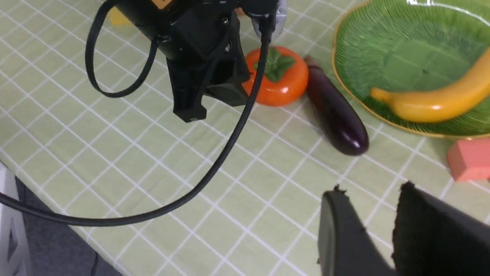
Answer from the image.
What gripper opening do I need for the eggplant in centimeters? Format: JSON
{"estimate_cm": 4.0}
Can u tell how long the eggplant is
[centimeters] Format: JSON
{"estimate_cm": 12.0}
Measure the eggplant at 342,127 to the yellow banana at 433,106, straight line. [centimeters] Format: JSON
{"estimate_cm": 10.9}
